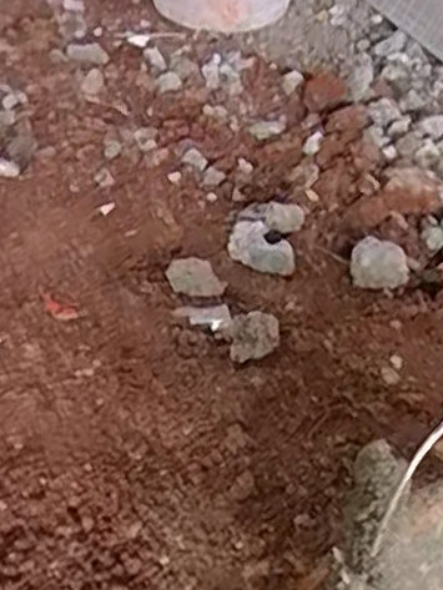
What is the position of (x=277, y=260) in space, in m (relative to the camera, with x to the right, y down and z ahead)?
(0.048, -0.030, 0.666)

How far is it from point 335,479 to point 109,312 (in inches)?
9.30

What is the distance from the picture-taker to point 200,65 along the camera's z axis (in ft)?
3.142

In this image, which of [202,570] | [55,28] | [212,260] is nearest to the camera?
[202,570]

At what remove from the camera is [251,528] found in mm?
509

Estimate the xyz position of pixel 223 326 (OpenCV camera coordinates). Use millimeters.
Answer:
(2, 25, 618)

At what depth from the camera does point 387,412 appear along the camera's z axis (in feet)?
1.835

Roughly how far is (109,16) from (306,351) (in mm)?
662

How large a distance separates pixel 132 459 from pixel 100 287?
0.177m

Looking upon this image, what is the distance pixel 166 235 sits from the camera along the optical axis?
718mm

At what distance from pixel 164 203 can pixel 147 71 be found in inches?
10.92

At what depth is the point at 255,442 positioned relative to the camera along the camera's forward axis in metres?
0.553

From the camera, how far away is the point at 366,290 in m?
0.656

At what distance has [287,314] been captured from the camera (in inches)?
24.93

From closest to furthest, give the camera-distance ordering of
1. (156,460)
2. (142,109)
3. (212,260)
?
(156,460) → (212,260) → (142,109)

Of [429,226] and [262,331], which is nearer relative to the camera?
[262,331]

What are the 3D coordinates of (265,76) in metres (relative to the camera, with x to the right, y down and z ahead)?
(0.053, -0.266, 0.945)

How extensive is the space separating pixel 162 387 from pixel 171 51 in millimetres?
556

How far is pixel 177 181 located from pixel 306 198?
131 mm

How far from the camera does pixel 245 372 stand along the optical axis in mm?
596

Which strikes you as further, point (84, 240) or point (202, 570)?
point (84, 240)

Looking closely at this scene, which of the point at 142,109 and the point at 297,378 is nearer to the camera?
the point at 297,378

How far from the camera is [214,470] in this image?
1.779 ft
